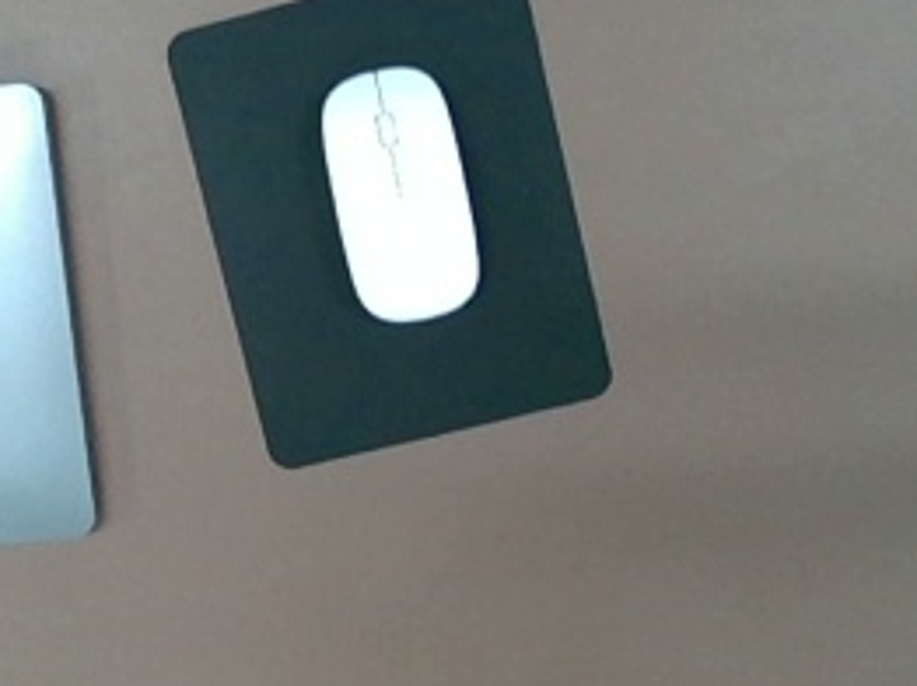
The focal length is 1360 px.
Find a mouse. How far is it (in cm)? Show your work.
Location: (390, 138)
Endpoints: (376, 73), (425, 320)
Apparent span = sqrt((425 - 376)^2 + (320 - 73)^2) = 252 px
True span ≈ 11.1 cm
Depth = focal length * true span / apparent span = 1360 * 11.1 / 252 = 59.9 cm
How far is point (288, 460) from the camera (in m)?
0.640
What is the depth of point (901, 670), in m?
0.645
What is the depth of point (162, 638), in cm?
65.5
